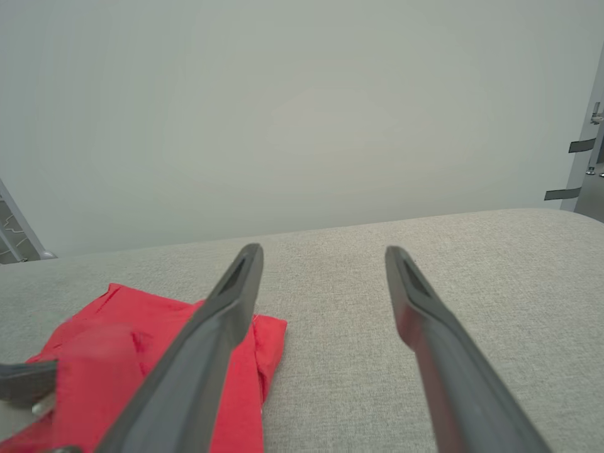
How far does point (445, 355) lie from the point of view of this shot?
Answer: Roughly 2.7 in
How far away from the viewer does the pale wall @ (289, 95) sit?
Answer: Roughly 20.7 in
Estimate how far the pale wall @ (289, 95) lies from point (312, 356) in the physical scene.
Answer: Roughly 17.1 in
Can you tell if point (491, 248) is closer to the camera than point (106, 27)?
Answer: Yes
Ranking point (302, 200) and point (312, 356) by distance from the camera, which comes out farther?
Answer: Point (302, 200)
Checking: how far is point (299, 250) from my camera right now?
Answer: Roughly 15.0 in
